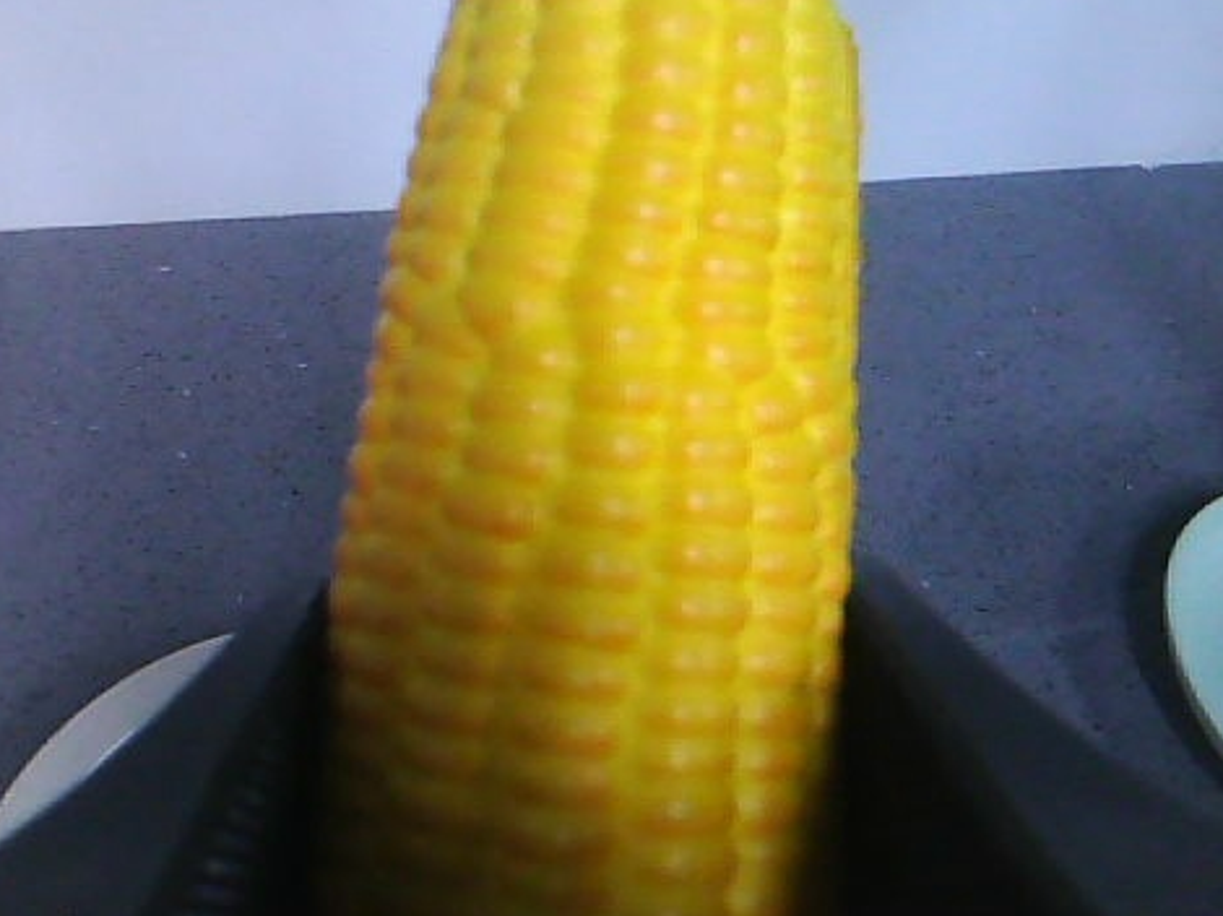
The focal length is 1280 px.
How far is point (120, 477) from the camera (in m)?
0.536
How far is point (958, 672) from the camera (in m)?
0.094
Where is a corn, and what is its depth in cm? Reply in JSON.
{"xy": [589, 592], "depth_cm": 9.5}
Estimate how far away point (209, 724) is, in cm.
8.9
